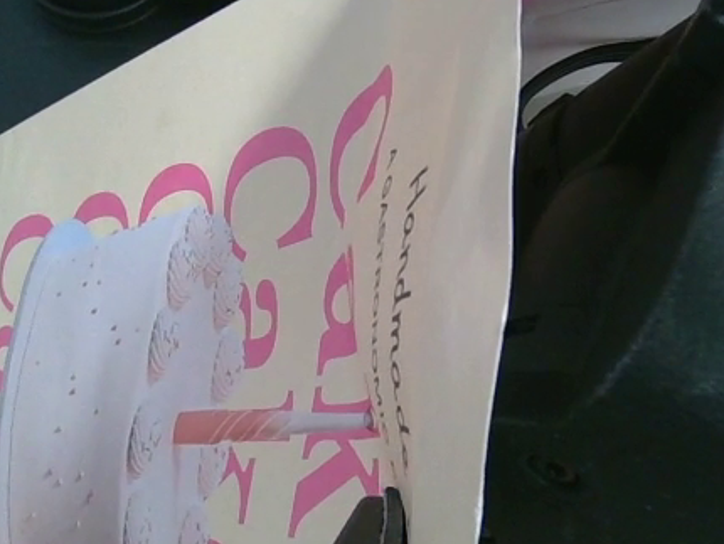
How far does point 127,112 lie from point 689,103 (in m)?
0.168

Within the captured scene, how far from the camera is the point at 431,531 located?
7.5 cm

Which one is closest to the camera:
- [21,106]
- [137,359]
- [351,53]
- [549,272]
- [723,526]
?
[723,526]

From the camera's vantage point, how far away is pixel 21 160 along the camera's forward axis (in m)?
0.246

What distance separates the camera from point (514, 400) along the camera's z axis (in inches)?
2.83

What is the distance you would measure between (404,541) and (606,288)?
0.126ft

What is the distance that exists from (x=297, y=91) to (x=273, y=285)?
4.6 cm

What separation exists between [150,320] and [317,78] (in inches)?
2.85

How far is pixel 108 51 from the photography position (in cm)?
41.5

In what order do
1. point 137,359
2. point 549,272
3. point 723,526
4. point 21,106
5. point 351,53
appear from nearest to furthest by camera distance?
point 723,526
point 549,272
point 351,53
point 137,359
point 21,106

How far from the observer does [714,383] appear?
0.054 m

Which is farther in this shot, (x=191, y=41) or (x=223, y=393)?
(x=191, y=41)

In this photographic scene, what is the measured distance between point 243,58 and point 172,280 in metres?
0.060

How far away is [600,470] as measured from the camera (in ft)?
0.219

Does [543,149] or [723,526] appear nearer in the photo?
[723,526]

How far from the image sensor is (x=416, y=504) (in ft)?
0.267

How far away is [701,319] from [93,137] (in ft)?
0.665

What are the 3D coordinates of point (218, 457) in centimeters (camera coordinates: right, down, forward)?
(-3.5, 4.5, 16.2)

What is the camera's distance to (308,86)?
157 mm

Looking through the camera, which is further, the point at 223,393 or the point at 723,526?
the point at 223,393

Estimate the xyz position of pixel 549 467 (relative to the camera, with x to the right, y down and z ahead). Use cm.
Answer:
(2.1, 2.2, 7.1)

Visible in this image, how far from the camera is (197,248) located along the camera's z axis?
6.78 inches

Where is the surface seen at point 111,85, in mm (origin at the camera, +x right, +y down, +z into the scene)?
(-77, -58, 212)
